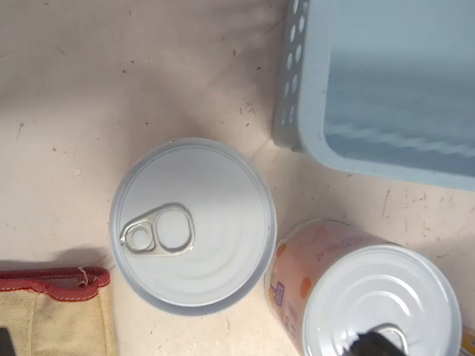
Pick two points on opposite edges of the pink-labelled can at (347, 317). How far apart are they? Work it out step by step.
Actual size ≈ 7.4 cm
Edge pixels: (297, 348), (435, 266)
Apparent size = √((435 - 297)² + (348 - 266)²) = 161 px
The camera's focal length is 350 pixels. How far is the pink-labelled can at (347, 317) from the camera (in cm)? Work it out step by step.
Depth = focal length × actual size / apparent size = 350 × 7.4 / 161 = 16.1 cm
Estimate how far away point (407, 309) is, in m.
0.16
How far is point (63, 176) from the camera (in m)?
0.21
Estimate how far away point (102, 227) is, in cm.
21.6
